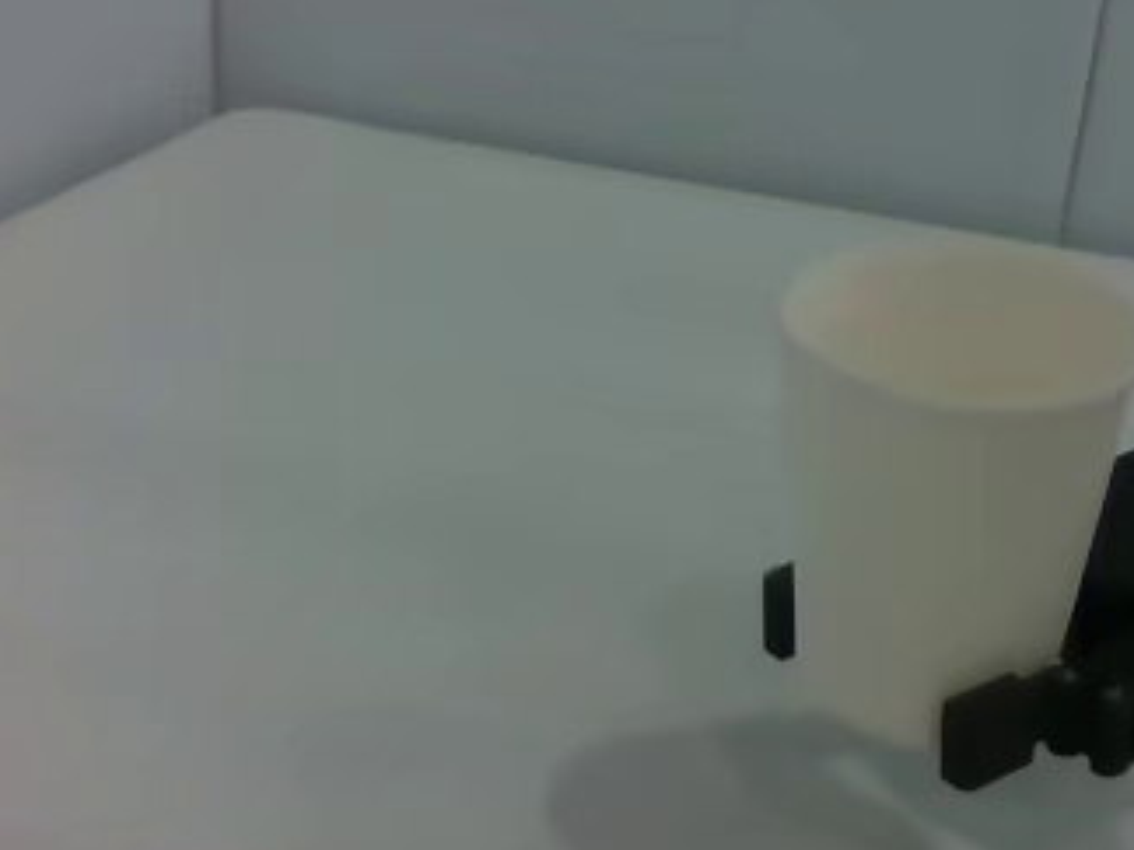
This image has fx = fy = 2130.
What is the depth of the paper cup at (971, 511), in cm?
42.4
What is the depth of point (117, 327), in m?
0.694
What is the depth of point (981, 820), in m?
0.485
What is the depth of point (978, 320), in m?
0.424
